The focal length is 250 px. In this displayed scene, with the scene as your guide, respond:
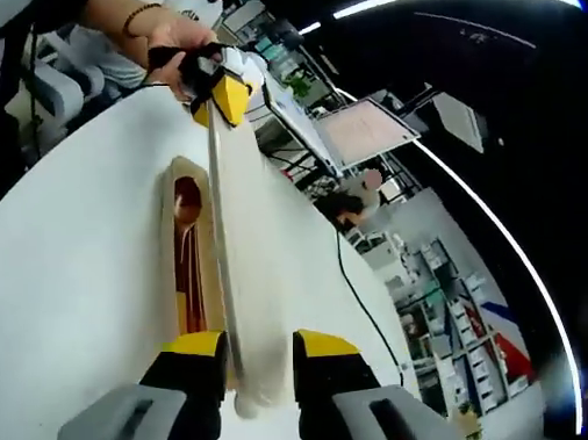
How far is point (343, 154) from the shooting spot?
63.2 cm

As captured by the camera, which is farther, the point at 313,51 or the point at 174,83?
the point at 313,51

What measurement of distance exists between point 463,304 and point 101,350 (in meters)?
5.26

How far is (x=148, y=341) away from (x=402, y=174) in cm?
628.9

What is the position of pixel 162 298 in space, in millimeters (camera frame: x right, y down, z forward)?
(-103, 64, 167)

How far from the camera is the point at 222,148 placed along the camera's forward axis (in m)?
0.14

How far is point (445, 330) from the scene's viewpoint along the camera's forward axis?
12.032 feet

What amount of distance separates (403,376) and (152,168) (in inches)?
33.67

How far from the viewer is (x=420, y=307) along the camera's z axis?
13.476ft

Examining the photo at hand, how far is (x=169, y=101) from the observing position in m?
0.34

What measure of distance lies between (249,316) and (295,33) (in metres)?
4.27

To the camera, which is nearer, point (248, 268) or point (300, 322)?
point (248, 268)

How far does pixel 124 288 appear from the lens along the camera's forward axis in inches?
5.60

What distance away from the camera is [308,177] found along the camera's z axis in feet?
2.64

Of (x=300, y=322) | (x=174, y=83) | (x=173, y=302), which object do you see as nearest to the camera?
(x=173, y=302)

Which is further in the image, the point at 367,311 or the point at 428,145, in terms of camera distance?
the point at 428,145

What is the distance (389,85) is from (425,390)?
4926mm

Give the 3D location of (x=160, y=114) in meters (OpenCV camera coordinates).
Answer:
(-0.193, -0.160, 0.301)

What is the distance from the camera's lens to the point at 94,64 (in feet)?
1.09

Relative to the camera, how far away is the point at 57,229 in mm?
111

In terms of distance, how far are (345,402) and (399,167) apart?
20.802ft

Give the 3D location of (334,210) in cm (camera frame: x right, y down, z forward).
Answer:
(38.3, -8.8, 232.0)

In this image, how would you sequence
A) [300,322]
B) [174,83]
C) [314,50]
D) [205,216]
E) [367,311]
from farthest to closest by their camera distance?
[314,50]
[367,311]
[300,322]
[205,216]
[174,83]
